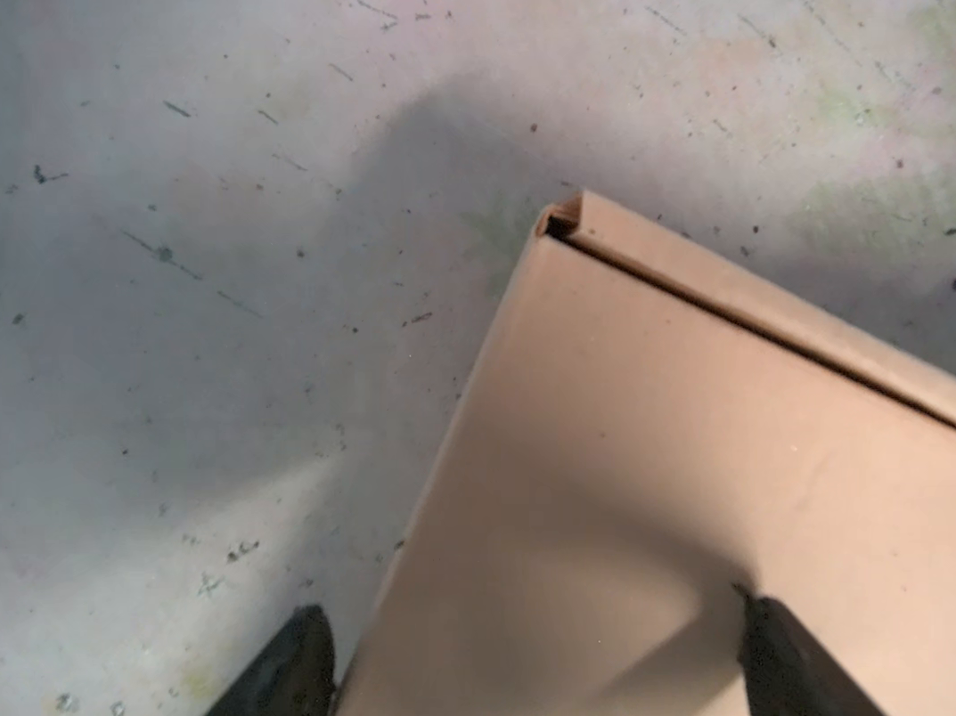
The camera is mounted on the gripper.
<question>Does the ray from the fingers go within 10mm of the box seen at x=691, y=439?</question>
<answer>no</answer>
<question>Tell me how far into the scene the box seen at x=691, y=439 sits, measured from the camera. Measure in mm.</question>
<answer>Maybe 87mm.</answer>
